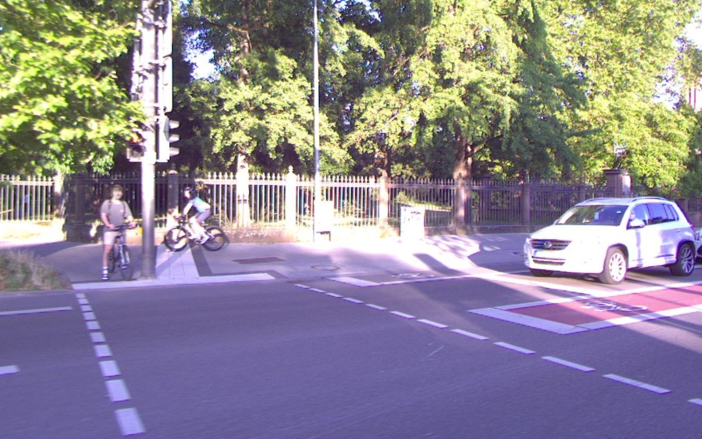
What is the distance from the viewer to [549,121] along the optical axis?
75.9 ft

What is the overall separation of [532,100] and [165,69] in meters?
16.0

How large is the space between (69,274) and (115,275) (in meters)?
0.85

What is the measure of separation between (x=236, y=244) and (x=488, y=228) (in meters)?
10.8

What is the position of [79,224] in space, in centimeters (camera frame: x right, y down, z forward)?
(-860, 15, 1779)

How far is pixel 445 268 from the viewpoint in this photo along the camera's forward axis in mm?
13327

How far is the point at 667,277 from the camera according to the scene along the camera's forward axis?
39.2ft

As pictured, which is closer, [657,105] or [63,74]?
[63,74]

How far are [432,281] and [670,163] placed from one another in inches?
835

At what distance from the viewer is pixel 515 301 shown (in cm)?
889

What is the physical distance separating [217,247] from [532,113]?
1342 centimetres

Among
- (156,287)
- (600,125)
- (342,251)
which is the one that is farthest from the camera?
(600,125)

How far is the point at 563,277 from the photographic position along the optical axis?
11798 mm

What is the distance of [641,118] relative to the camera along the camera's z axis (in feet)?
101

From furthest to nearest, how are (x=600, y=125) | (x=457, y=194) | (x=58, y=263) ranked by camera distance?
1. (x=600, y=125)
2. (x=457, y=194)
3. (x=58, y=263)

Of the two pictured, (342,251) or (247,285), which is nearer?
(247,285)

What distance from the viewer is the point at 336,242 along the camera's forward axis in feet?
56.5

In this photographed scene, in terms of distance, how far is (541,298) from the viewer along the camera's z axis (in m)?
9.09

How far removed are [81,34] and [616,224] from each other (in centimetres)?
1059

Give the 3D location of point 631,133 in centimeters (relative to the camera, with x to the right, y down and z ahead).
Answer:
(1343, -401, 2861)

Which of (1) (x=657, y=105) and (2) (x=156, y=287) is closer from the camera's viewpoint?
(2) (x=156, y=287)

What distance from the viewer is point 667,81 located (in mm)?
56564

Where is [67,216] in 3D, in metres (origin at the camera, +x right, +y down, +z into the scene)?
(-9.44, -0.09, 18.66)
